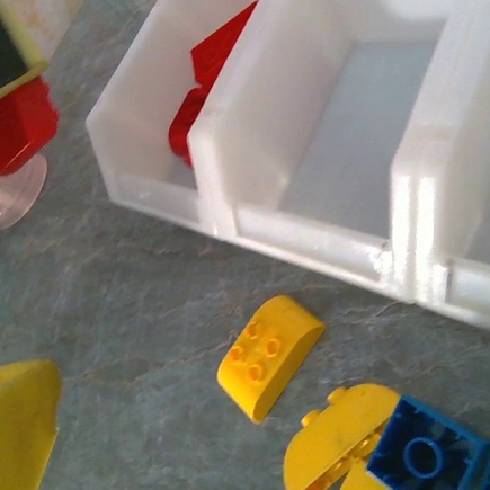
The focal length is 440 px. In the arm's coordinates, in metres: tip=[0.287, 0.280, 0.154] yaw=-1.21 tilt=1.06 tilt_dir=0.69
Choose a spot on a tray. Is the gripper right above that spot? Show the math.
Tray: pixel (301, 237)
Spot straight below the gripper: (412, 418)
Gap right in the picture ~ -0.043 m
Gap up in the picture ~ 0.086 m
Picture right, in the arm's axes = (cos(yaw), sin(yaw)) = (cos(-1.21), sin(-1.21)) = (0.353, -0.936)
Picture up, in the arm's axes = (-sin(yaw), cos(yaw)) = (0.936, 0.353)
Move = gap right * picture right + gap up * picture up = -0.043 * (0.353, -0.936) + 0.086 * (0.936, 0.353) = (0.065, 0.071) m
New position = tip + move = (0.287, 0.280) + (0.065, 0.071) = (0.352, 0.351) m
Distance to move = sqrt(0.065**2 + 0.071**2) = 0.096 m
Lined up (within 0.02 m)? 0.096 >= 0.02, so no
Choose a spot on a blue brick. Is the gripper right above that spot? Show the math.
Blue brick: pixel (429, 456)
Spot straight below the gripper: (412, 418)
Gap right in the picture ~ 0.004 m
Gap up in the picture ~ -0.013 m
Picture right, in the arm's axes = (cos(yaw), sin(yaw)) = (cos(-1.21), sin(-1.21)) = (0.353, -0.936)
Picture up, in the arm's axes = (-sin(yaw), cos(yaw)) = (0.936, 0.353)
Move = gap right * picture right + gap up * picture up = 0.004 * (0.353, -0.936) + (-0.013) * (0.936, 0.353) = (-0.011, -0.008) m
New position = tip + move = (0.287, 0.280) + (-0.011, -0.008) = (0.276, 0.272) m
Distance to move = sqrt((-0.011)**2 + (-0.008)**2) = 0.014 m
Lined up (within 0.02 m)? 0.014 < 0.02, so yes
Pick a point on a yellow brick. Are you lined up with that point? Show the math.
Yellow brick: pixel (268, 355)
Spot straight below the gripper: (412, 418)
Gap right in the picture ~ -0.073 m
Gap up in the picture ~ 0.034 m
Picture right, in the arm's axes = (cos(yaw), sin(yaw)) = (cos(-1.21), sin(-1.21)) = (0.353, -0.936)
Picture up, in the arm's axes = (-sin(yaw), cos(yaw)) = (0.936, 0.353)
Move = gap right * picture right + gap up * picture up = -0.073 * (0.353, -0.936) + 0.034 * (0.936, 0.353) = (0.006, 0.080) m
New position = tip + move = (0.287, 0.280) + (0.006, 0.080) = (0.293, 0.360) m
Distance to move = sqrt(0.006**2 + 0.080**2) = 0.080 m
Lined up (within 0.02 m)? 0.080 >= 0.02, so no
